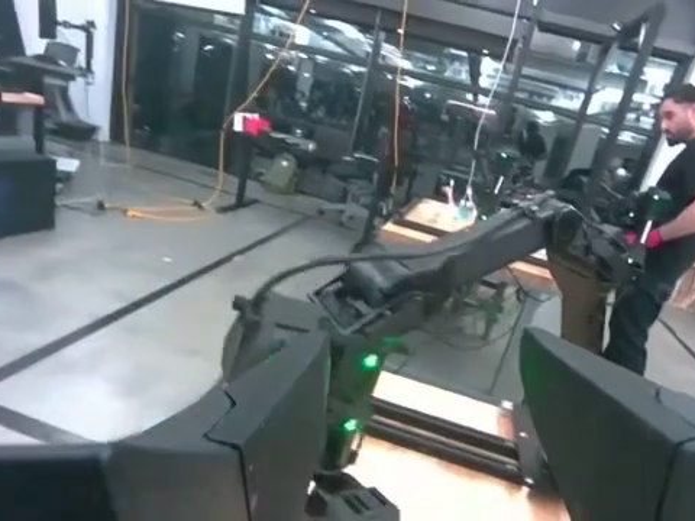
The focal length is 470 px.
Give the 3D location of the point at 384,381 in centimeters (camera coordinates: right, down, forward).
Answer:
(6.8, 21.8, 83.9)

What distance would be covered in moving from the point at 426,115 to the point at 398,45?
0.688m

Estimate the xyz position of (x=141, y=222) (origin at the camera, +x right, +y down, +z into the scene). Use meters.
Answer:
(-1.666, -0.310, 3.962)

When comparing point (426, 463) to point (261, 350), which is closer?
point (261, 350)

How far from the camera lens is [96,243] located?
3.402 metres

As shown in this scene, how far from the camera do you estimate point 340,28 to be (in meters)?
4.414

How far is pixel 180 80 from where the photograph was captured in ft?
16.029

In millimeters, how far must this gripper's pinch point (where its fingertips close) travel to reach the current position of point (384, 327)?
268

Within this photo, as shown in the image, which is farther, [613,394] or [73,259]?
[73,259]

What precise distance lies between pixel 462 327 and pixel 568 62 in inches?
112.66

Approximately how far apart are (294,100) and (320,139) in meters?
0.456

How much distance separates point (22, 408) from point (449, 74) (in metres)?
4.027

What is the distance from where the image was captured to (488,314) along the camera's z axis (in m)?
2.972

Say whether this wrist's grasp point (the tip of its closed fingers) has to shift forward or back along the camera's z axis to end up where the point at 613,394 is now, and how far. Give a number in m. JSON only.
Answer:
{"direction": "back", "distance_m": 0.040}

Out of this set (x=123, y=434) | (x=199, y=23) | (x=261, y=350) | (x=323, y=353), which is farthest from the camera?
(x=199, y=23)

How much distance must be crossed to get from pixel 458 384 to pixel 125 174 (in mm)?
4236

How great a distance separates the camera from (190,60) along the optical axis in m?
4.811

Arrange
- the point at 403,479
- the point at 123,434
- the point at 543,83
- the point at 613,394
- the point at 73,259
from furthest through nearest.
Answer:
the point at 543,83 → the point at 73,259 → the point at 123,434 → the point at 403,479 → the point at 613,394

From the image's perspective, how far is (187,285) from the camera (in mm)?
3059

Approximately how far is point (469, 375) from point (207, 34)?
4.137 metres

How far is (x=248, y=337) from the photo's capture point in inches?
13.92

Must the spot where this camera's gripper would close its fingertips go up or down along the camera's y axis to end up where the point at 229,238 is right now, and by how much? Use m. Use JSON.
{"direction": "up", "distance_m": 0.206}

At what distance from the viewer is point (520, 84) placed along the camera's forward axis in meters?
4.260

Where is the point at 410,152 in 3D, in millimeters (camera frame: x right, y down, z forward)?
(604, -1021, 4425)

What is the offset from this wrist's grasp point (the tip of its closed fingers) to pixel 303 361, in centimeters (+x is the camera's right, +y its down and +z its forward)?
(-2.8, -0.2, -2.0)

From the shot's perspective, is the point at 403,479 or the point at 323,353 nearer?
the point at 323,353

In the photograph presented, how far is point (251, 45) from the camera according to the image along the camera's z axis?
4612mm
